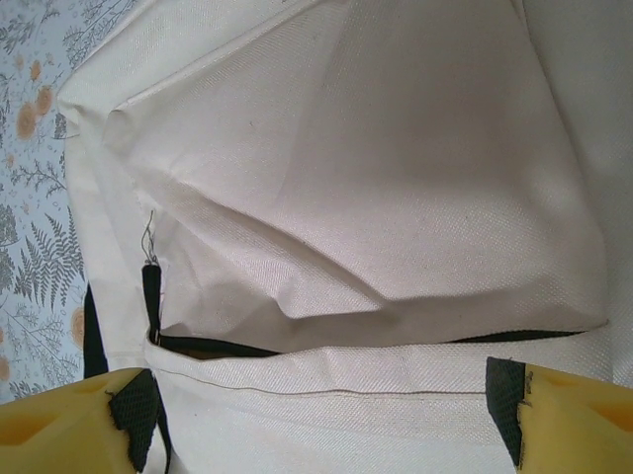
> Estimate the distance from the camera to the surface at (x=164, y=115).
20.8 cm
> Is it the case that the surface at (x=412, y=120) lies farther from the camera than the surface at (x=567, y=265)?
yep
> I want to know how far the backpack @ (x=377, y=179) is from the camera.
15.0 cm
